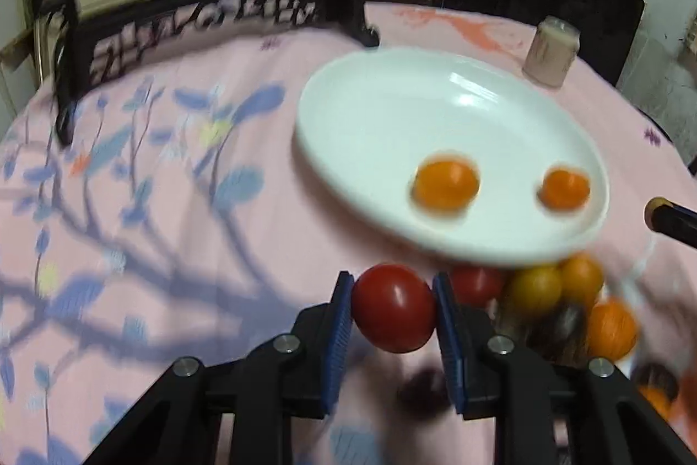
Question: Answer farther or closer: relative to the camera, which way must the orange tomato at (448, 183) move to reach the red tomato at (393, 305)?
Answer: closer

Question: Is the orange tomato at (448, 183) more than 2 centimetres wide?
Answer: Yes

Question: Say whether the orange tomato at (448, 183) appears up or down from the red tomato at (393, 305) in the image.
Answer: up

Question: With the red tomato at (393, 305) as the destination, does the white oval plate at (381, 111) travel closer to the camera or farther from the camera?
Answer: closer

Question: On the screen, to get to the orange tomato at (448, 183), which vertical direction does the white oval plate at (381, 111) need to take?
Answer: down

